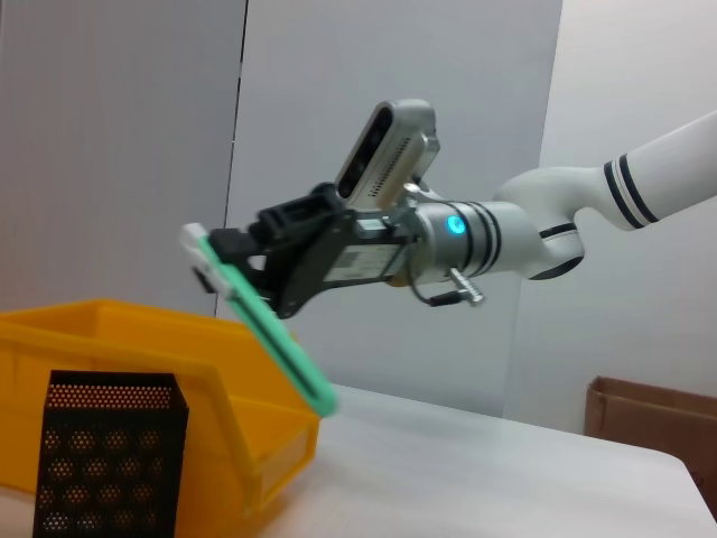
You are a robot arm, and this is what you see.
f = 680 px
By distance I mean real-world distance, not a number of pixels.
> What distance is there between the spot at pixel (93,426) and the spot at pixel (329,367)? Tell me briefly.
They're about 57.4 cm apart.
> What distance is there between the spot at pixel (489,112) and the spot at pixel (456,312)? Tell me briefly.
They're about 25.1 cm apart.
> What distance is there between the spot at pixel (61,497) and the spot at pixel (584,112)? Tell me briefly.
They're about 256.5 cm apart.
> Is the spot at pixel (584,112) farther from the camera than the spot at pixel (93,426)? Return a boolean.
True
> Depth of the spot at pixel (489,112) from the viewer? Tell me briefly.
I'd estimate 84.3 cm.
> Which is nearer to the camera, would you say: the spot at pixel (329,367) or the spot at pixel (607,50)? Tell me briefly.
Going with the spot at pixel (329,367).
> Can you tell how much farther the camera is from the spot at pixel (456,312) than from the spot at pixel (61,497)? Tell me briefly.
The spot at pixel (456,312) sits 51.5 cm further back.
